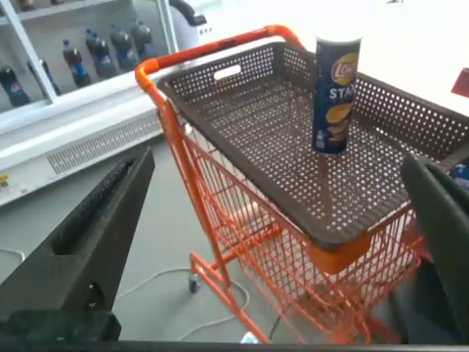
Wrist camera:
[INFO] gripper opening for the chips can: 5 cm
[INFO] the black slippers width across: Not in view
